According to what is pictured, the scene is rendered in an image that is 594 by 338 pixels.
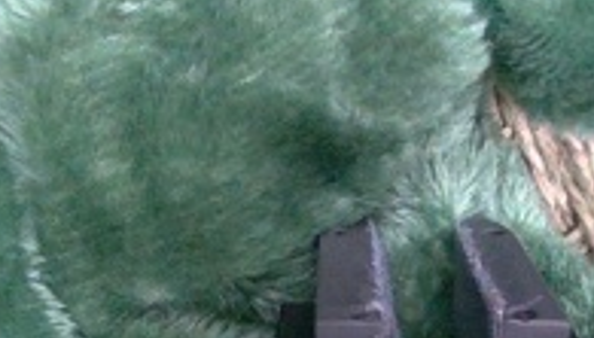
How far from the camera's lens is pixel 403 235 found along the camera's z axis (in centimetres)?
9.9

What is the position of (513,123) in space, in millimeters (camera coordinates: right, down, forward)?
(46, -10, 138)

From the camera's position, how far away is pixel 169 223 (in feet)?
0.34

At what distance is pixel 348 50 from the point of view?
0.305 feet

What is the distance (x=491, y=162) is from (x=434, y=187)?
1.1 cm

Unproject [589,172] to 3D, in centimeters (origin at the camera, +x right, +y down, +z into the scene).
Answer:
(6.3, 0.1, 13.7)

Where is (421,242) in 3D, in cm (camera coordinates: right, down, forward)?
(1.9, 1.1, 9.8)

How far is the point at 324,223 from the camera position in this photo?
98 mm

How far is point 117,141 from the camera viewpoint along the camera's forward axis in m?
0.11

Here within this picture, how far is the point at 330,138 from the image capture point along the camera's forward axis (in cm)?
9.6

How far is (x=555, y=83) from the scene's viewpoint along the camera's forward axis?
9.7 cm

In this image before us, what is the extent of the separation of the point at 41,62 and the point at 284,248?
4.3 cm

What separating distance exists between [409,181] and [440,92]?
1.5cm

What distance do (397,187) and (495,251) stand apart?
0.02 meters

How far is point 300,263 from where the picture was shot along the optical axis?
9.7 centimetres

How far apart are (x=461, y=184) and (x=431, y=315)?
21mm

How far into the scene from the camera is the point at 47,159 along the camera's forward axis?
9.3cm
